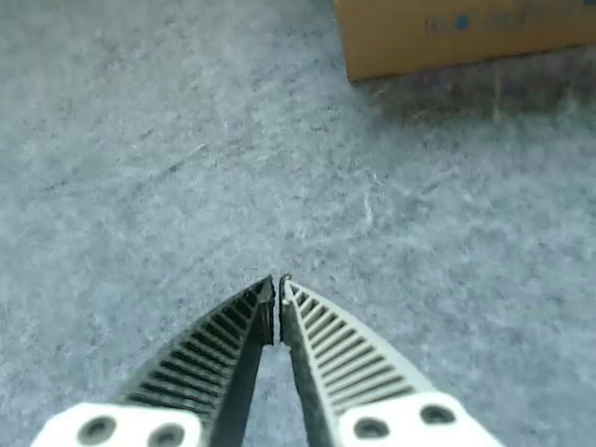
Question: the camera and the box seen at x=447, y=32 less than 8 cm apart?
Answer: No.

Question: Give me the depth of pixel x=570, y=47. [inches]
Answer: Around 6.8 in.

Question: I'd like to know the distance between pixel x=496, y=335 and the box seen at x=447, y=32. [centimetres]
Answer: Around 11.5 cm.

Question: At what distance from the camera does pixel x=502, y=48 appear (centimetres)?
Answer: Around 17.2 cm.

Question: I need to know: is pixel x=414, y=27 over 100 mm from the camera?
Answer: Yes.

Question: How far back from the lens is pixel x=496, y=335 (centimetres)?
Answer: Around 14.4 cm.

